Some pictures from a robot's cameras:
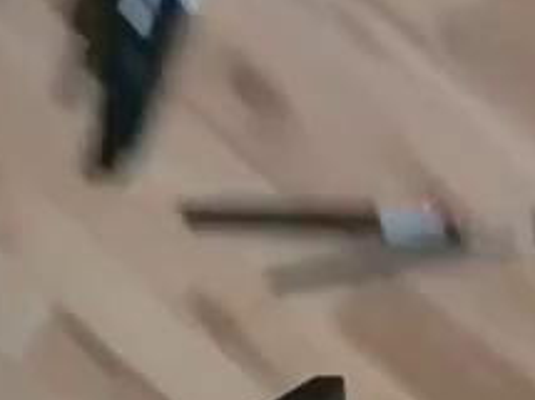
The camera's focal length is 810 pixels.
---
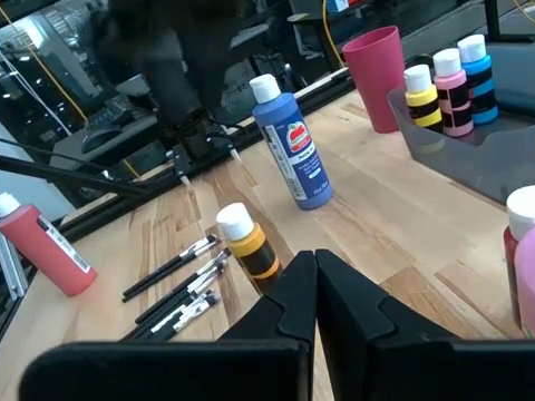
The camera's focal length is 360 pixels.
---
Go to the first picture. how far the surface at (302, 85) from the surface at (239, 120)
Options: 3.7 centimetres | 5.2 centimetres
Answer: 3.7 centimetres
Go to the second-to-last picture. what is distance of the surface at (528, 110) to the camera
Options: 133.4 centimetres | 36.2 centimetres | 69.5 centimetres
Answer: 36.2 centimetres
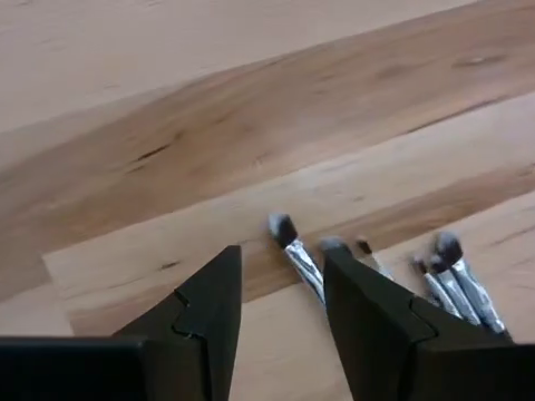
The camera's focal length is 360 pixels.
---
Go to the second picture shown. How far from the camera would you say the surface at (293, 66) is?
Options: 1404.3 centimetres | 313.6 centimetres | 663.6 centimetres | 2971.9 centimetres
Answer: 313.6 centimetres
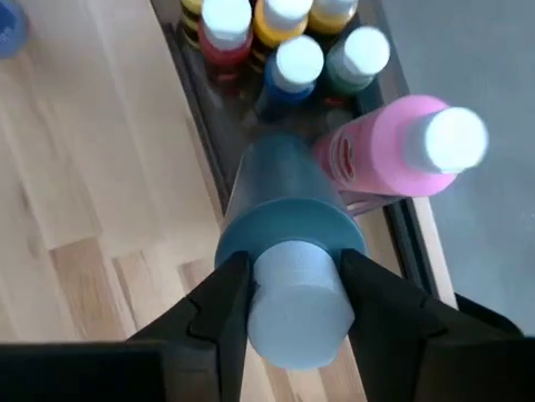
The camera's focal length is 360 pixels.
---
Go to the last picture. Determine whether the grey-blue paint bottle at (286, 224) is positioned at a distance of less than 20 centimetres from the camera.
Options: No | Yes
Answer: Yes
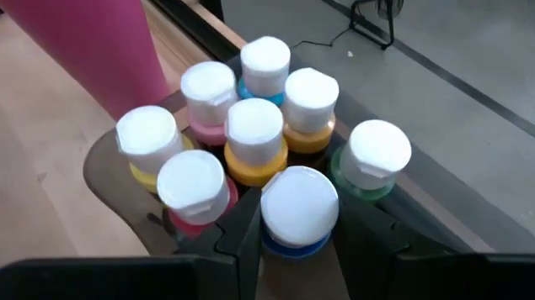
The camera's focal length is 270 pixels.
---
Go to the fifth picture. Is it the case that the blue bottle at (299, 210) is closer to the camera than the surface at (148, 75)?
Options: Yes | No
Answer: Yes
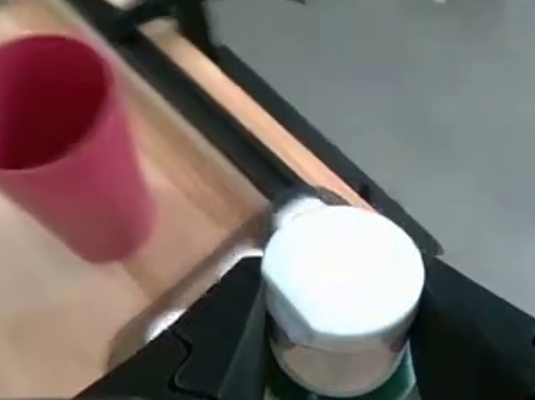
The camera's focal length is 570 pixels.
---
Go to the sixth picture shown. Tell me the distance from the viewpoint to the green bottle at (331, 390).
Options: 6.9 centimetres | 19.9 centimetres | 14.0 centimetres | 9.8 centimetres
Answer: 9.8 centimetres
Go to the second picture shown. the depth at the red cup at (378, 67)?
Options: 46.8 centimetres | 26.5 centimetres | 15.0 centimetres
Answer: 46.8 centimetres
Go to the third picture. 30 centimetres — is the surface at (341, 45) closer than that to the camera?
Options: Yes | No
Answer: Yes
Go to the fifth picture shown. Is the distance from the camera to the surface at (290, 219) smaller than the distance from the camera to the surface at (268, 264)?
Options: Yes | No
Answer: Yes
